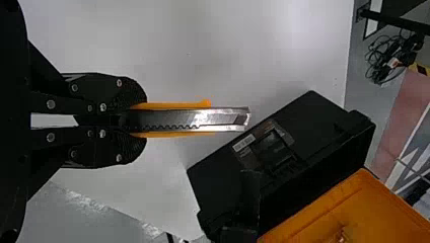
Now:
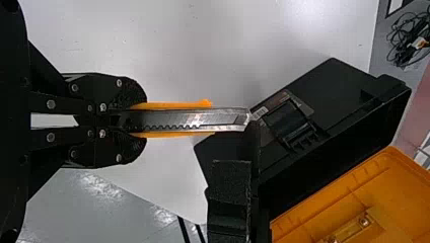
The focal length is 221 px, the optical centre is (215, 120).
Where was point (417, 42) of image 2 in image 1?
[391, 61]
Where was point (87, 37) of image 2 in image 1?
hidden
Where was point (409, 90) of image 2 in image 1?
[374, 125]
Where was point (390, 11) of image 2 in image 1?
[367, 34]
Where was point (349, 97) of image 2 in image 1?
[325, 129]
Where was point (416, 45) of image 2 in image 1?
[391, 64]
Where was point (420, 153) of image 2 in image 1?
[398, 163]
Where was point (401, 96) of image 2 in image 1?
[367, 131]
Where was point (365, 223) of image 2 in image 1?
[341, 240]
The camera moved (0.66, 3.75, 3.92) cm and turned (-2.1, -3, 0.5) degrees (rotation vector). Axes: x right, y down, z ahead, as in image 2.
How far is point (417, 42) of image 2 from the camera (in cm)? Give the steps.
Same point in image 1: (391, 61)
Lens distortion: small
Without the rotation = (391, 61) rotated by (2.1, 3, -0.5) degrees = (412, 48)
Parallax in y = 48 - 42 = 6 px, too small to triangulate
Depth ≈ 176.7 cm
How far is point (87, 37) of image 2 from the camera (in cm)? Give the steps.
Same point in image 1: hidden, so can't triangulate
Depth ≈ 25.2 cm
